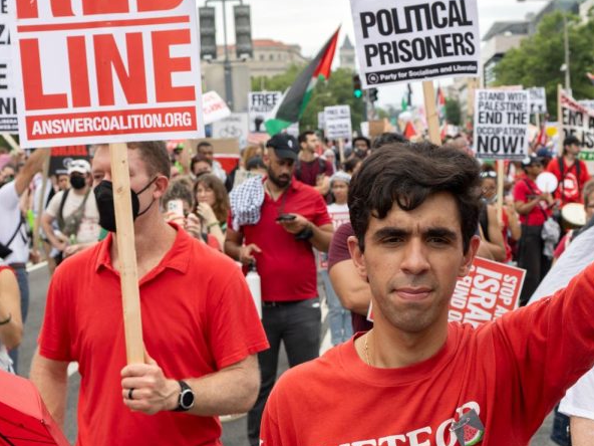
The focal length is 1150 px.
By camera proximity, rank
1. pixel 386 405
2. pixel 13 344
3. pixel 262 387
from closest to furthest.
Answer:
pixel 386 405
pixel 13 344
pixel 262 387

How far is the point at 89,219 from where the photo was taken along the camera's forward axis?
40.0 feet

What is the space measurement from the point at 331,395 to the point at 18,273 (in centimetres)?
755

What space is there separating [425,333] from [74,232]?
10386 mm

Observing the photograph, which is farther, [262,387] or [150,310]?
[262,387]

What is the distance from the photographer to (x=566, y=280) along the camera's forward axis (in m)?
4.00

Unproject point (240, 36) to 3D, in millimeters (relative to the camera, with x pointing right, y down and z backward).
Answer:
(-1186, -3922, -24384)

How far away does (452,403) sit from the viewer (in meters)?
2.36

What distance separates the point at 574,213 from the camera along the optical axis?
1097cm

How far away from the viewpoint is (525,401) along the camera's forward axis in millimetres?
2409

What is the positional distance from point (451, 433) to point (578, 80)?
73264 mm

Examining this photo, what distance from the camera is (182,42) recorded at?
3.86 meters

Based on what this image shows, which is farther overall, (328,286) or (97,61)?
(328,286)

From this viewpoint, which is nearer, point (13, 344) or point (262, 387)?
point (13, 344)

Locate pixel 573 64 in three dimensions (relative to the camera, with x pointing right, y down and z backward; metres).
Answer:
(17.71, -10.14, -72.47)

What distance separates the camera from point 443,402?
7.75 feet

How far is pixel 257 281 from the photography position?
7891 millimetres

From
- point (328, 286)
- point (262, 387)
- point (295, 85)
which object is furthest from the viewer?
point (295, 85)

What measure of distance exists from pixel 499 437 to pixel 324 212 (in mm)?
5968

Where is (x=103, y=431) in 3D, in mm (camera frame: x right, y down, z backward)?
(-660, 716, -4068)

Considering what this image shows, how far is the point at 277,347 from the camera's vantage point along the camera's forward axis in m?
8.02

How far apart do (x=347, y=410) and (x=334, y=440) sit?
0.07 metres

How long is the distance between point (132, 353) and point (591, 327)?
5.91ft
